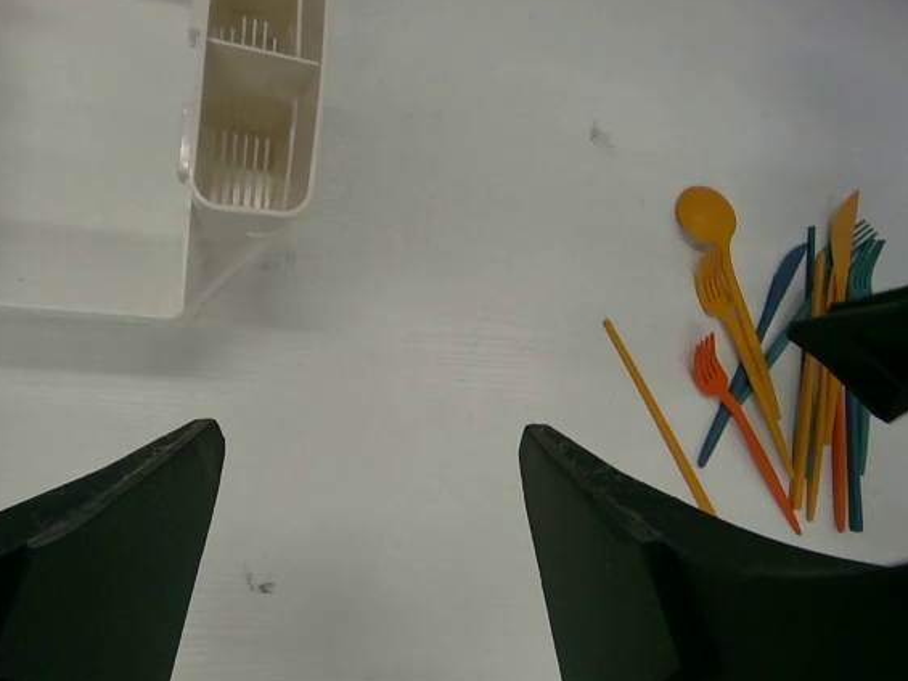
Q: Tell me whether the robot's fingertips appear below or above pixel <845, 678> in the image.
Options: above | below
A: above
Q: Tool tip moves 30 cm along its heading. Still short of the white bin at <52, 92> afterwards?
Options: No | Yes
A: No
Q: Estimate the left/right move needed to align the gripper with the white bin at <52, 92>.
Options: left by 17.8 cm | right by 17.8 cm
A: left by 17.8 cm
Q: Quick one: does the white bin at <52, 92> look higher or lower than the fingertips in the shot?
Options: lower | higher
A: higher
